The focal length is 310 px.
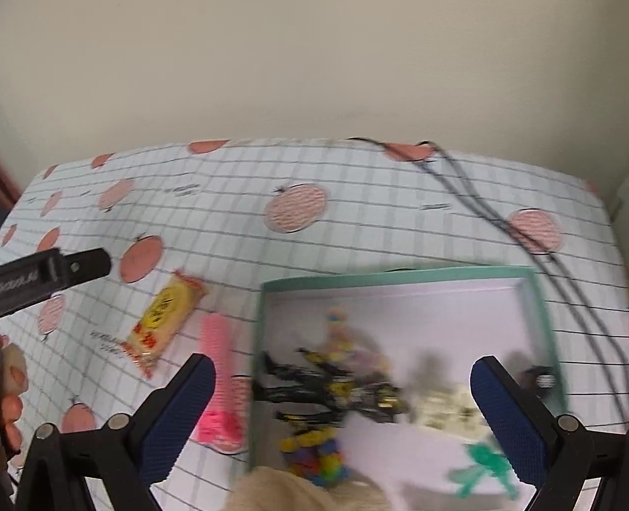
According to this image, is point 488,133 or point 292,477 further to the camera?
point 488,133

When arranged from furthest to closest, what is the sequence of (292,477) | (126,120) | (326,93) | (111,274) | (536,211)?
(126,120) > (326,93) > (111,274) > (536,211) > (292,477)

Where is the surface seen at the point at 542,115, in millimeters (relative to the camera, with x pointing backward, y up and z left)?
(-293, 189, -292)

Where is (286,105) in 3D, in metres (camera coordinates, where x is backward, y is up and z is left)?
(-0.410, 0.217, 0.043)

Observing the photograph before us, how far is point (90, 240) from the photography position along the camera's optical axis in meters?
0.37

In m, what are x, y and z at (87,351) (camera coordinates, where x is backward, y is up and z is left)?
(-0.270, -0.104, 0.261)

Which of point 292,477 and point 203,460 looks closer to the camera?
point 292,477

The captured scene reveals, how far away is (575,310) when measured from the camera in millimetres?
209

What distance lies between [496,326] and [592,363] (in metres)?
0.11

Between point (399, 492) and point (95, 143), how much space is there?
82.4 cm

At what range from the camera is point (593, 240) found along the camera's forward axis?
0.795ft

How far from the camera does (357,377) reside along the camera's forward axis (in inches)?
8.04

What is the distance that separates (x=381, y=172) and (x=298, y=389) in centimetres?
25.1

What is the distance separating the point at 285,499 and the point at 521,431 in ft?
0.48

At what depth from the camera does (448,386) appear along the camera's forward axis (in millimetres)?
201

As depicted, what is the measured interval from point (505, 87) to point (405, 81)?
130mm

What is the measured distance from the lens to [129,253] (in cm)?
33.8

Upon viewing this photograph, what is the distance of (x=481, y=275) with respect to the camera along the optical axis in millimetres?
227

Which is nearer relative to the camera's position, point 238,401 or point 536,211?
point 238,401

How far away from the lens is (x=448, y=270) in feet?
0.75

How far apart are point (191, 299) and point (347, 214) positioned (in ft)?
0.57

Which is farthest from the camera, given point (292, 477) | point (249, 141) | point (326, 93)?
point (249, 141)

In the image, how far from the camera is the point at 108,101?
18.13 inches
